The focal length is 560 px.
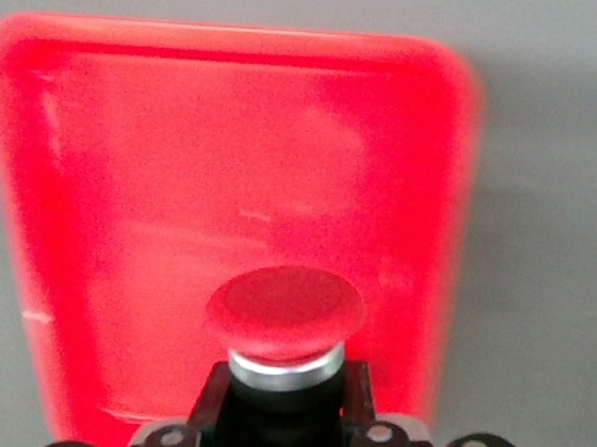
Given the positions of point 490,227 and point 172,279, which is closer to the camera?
point 490,227

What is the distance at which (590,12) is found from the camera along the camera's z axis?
0.287 m

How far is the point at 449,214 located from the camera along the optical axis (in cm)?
34.2

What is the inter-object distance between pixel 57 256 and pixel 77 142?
8.1 cm

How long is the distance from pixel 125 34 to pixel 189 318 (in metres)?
0.198

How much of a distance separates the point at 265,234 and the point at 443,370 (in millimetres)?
164

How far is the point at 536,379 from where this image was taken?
39.7 centimetres

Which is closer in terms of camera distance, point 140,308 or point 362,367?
point 362,367

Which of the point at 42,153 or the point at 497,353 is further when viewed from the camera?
the point at 497,353

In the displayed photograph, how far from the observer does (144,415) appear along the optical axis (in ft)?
1.500

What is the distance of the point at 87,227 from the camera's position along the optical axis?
1.258 feet

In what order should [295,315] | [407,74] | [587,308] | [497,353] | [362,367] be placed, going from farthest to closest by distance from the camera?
1. [497,353]
2. [587,308]
3. [407,74]
4. [362,367]
5. [295,315]

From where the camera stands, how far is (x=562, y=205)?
0.337 meters

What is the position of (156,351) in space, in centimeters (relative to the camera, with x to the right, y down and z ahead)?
(-10.5, 9.5, 42.6)

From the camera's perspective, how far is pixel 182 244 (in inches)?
14.99

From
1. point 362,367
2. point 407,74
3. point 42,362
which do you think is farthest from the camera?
point 42,362

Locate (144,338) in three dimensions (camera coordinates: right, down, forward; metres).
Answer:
(-0.112, 0.084, 0.421)

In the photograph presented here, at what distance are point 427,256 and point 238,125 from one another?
14.1 cm

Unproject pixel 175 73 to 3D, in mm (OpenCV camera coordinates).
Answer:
(-71, -87, 328)

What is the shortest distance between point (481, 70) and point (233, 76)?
14.1 centimetres

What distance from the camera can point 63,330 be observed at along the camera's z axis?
1.347 ft

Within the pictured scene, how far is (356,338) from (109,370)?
0.191m

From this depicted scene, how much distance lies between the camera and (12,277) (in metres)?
0.411
